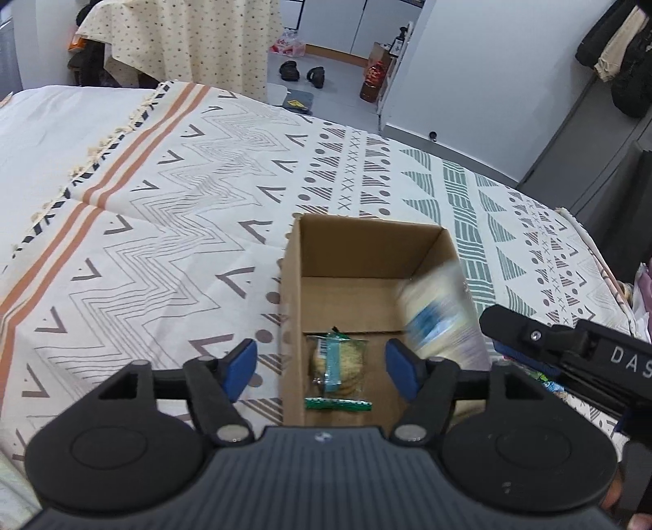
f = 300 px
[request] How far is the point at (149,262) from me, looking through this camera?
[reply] About 32cm.
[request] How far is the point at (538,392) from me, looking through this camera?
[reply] About 7cm.
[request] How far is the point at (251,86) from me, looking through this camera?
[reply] About 77cm.
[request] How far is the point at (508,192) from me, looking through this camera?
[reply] About 60cm.
